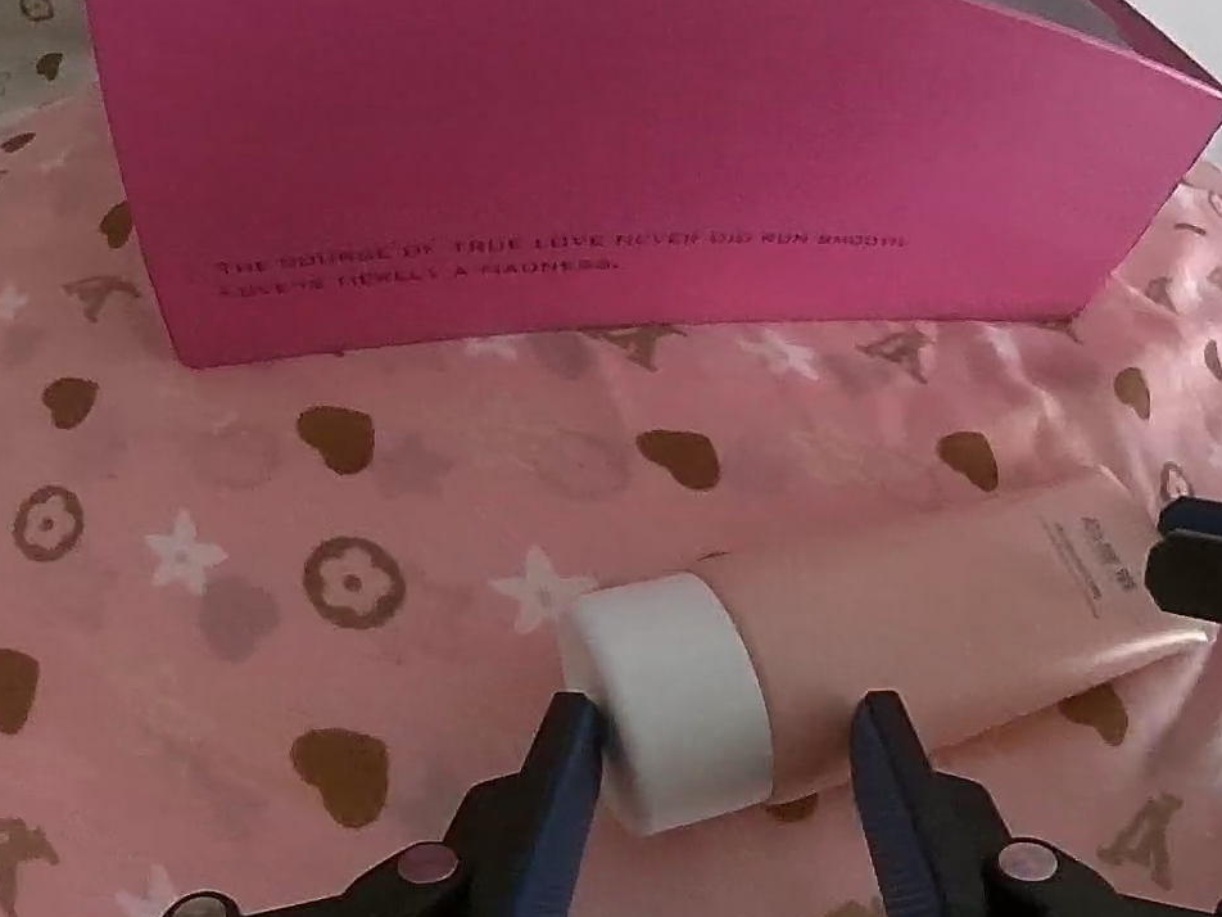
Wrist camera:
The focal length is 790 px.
Which direction, right or left, would a robot push the magenta box seen at 435,62 to get it to the pink patterned cloth seen at 71,629?
A. right
B. left
B. left
The gripper's maximum opening is 6 cm. Is the white cap seen at 656,653 too wide to go between the fingers?
A. No
B. Yes
A. No
As seen in the frame, should the white cap seen at 656,653 be carried up or down to reach the magenta box seen at 435,62?
A. down
B. up
B. up
